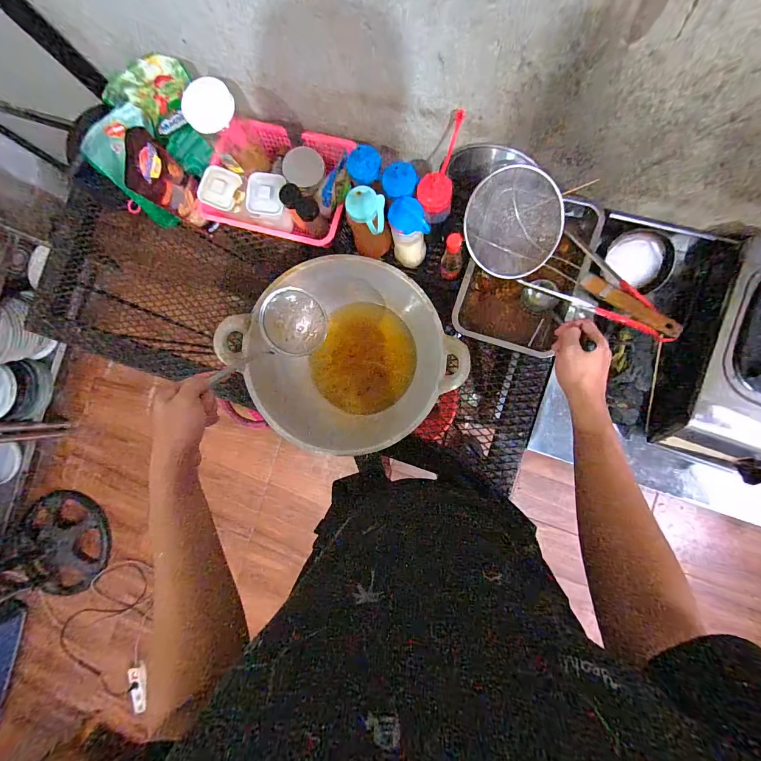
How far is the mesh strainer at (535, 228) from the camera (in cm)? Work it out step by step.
Endpoints: (506, 165), (660, 340)
Real size ≈ 42.5 cm
Size in pixels = √((660 - 506)² + (340 - 165)²) = 233 px
Focal length ≈ 360 px
Depth = focal length · real size / size in pixels = 360 · 42.5 / 233 = 65.7 cm
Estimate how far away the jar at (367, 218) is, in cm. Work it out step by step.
Endpoints: (361, 185), (374, 258)
Real size ≈ 14.3 cm
Size in pixels = √((374 - 361)² + (258 - 185)²) = 74 px
Depth = focal length · real size / size in pixels = 360 · 14.3 / 74 = 69.6 cm
